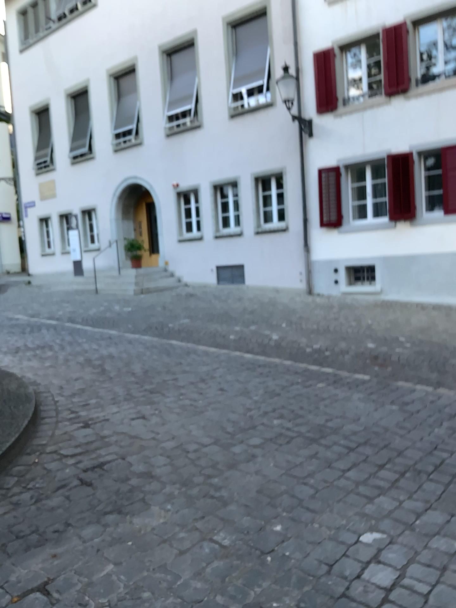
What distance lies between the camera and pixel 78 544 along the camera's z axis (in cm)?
223

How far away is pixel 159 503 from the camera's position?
2580mm

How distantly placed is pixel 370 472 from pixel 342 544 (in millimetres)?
810

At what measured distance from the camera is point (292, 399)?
455cm

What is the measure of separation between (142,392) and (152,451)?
143 centimetres

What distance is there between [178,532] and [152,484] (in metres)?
0.50

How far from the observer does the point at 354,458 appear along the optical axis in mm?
3203

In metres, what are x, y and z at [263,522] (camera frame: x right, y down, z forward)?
(0.17, 1.07, 2.43)

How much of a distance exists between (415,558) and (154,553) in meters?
1.11

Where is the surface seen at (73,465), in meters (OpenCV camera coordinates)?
(-0.90, 0.99, 3.01)

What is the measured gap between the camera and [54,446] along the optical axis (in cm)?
327

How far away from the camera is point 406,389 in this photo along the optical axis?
4816mm

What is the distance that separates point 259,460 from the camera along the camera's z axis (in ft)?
10.3

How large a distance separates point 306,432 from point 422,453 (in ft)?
2.58

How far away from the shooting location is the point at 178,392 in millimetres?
4684

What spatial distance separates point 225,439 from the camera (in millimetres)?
3500

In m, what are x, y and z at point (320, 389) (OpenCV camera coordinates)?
(0.89, 0.88, 4.89)
